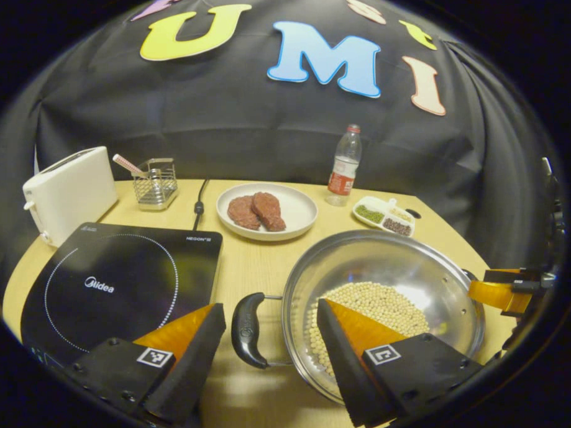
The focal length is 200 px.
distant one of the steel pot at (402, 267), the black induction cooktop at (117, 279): The steel pot.
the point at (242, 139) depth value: 52.3 cm.
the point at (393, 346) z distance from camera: 6.6 cm.
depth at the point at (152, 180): 36.1 cm.
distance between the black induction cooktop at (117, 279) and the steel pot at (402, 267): 39.9 cm.
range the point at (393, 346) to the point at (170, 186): 50.9 cm.
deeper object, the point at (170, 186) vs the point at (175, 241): The point at (170, 186).
